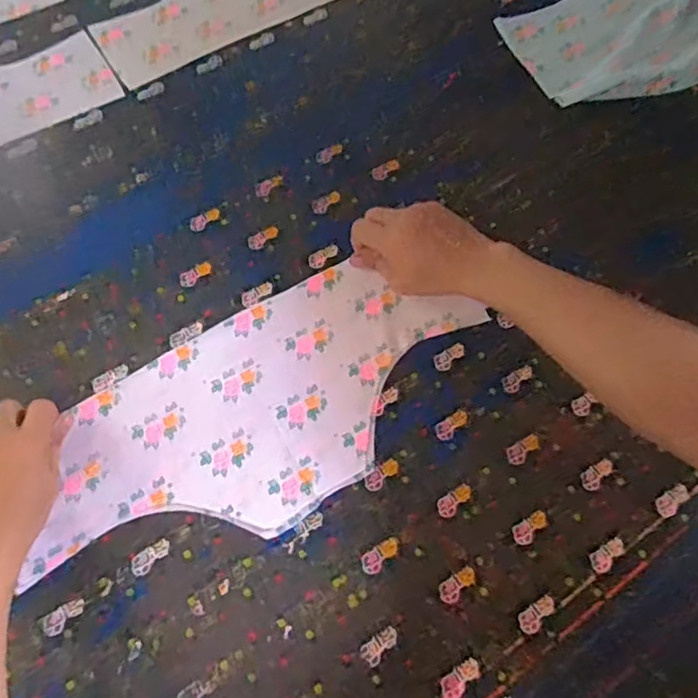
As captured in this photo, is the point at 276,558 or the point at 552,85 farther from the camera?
the point at 552,85

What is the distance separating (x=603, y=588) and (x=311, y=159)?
479 mm

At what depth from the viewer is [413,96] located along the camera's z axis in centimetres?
68.7

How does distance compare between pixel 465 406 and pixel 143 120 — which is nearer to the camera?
pixel 465 406

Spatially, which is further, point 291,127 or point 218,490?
point 291,127

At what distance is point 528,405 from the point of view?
0.55 m

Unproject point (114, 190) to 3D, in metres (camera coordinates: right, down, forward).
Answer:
(-0.244, -0.166, 0.608)

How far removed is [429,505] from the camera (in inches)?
20.41

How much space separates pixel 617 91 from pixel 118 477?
65.3 centimetres

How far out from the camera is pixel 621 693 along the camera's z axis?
489 millimetres

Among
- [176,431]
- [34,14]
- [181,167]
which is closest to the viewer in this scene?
[176,431]

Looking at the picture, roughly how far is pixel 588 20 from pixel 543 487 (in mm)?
551

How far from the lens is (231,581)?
49.1 cm

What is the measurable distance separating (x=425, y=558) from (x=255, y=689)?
0.16 metres

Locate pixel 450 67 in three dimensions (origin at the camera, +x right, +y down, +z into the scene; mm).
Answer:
(120, -337, 705)

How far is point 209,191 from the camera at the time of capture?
2.022ft

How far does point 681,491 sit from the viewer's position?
532 mm

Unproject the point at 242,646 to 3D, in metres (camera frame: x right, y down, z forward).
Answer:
(-0.082, 0.224, 0.478)

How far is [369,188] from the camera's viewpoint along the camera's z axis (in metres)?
0.63

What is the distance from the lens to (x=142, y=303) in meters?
0.57

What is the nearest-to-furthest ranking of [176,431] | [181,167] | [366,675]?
[366,675] < [176,431] < [181,167]

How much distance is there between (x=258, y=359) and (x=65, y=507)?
0.650ft

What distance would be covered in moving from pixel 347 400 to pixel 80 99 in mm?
452
